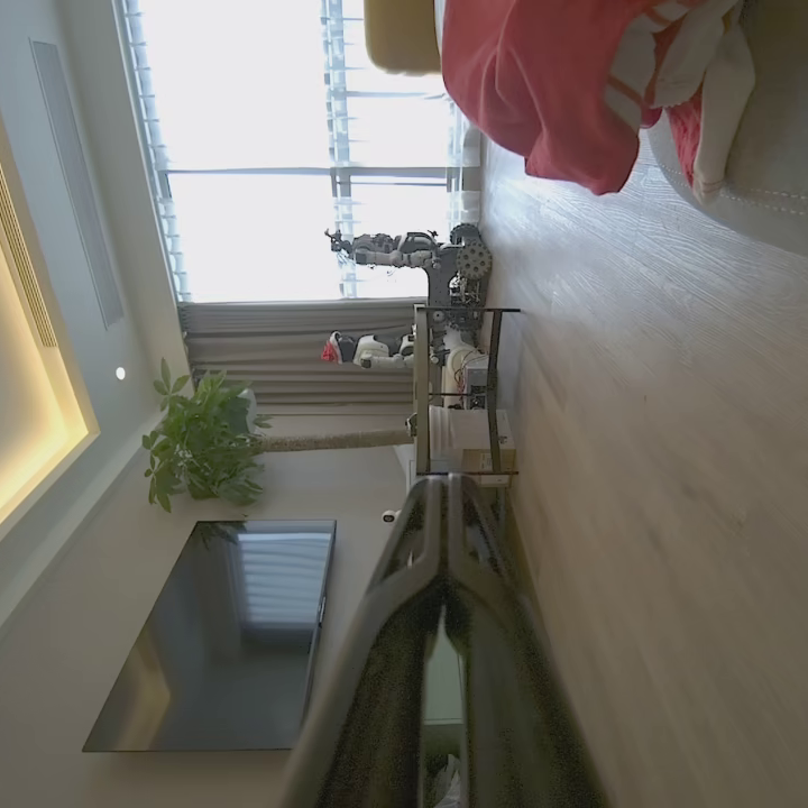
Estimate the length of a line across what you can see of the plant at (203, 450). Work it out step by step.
True size ~ 85.3 cm
Opposite edges: (198, 499), (212, 371)
Apparent size = sqrt((212 - 198)**2 + (499 - 371)**2) = 129 px
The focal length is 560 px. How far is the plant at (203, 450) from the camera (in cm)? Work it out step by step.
Depth = focal length * true size / apparent size = 560 * 85.3 / 129 = 370.3 cm
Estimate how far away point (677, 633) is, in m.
1.07
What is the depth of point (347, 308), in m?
3.97
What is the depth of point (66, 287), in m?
3.41
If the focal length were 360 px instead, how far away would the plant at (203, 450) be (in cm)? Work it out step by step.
Depth = focal length * true size / apparent size = 360 * 85.3 / 129 = 238.0 cm
